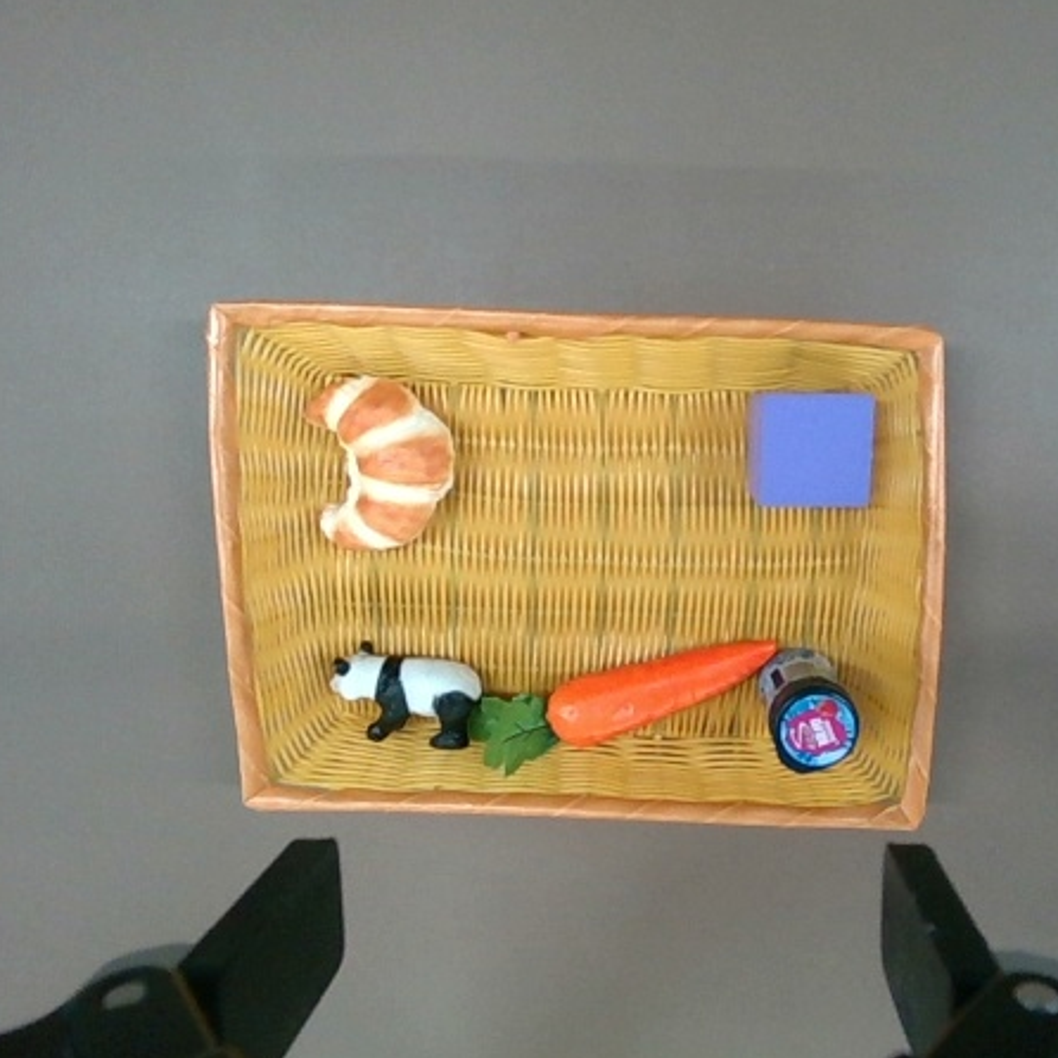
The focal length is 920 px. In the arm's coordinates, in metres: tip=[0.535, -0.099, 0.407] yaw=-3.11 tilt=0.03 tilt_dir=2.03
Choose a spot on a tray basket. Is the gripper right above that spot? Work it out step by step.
Tray basket: at (601, 539)
Going straight down, the gripper lands at: (645, 577)
Error right in the image ≈ -0.026 m
Error up in the image ≈ 0.024 m
Image right, in the arm's axes = (cos(yaw), sin(yaw)) = (cos(-3.11), sin(-3.11)) = (-1.000, -0.032)
Image up, in the arm's axes = (-sin(yaw), cos(yaw)) = (0.032, -1.000)
Move = error right × image right + error up × image up = -0.026 × (-1.000, -0.032) + 0.024 × (0.032, -1.000) = (0.027, -0.023) m
New position = tip + move = (0.535, -0.099) + (0.027, -0.023) = (0.562, -0.122) m
Distance to move = √(0.027² + (-0.023)²) = 0.035 m
Lined up (within 0.02 m)? 0.035 ≥ 0.02, so no
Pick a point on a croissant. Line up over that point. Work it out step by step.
Croissant: at (402, 456)
Going straight down, the gripper lands at: (645, 577)
Error right in the image ≈ -0.132 m
Error up in the image ≈ 0.078 m
Image right, in the arm's axes = (cos(yaw), sin(yaw)) = (cos(-3.11), sin(-3.11)) = (-1.000, -0.032)
Image up, in the arm's axes = (-sin(yaw), cos(yaw)) = (0.032, -1.000)
Move = error right × image right + error up × image up = -0.132 × (-1.000, -0.032) + 0.078 × (0.032, -1.000) = (0.134, -0.074) m
New position = tip + move = (0.535, -0.099) + (0.134, -0.074) = (0.669, -0.173) m
Distance to move = √(0.134² + (-0.074)²) = 0.153 m
Lined up before the move (within 0.02 m)? 0.153 ≥ 0.02, so no
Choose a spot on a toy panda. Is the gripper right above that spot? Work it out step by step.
Toy panda: at (442, 689)
Going straight down, the gripper lands at: (645, 577)
Error right in the image ≈ -0.121 m
Error up in the image ≈ -0.059 m
Image right, in the arm's axes = (cos(yaw), sin(yaw)) = (cos(-3.11), sin(-3.11)) = (-1.000, -0.032)
Image up, in the arm's axes = (-sin(yaw), cos(yaw)) = (0.032, -1.000)
Move = error right × image right + error up × image up = -0.121 × (-1.000, -0.032) + (-0.059) × (0.032, -1.000) = (0.119, 0.063) m
New position = tip + move = (0.535, -0.099) + (0.119, 0.063) = (0.654, -0.036) m
Distance to move = √(0.119² + 0.063²) = 0.135 m
Lined up (within 0.02 m)? 0.135 ≥ 0.02, so no
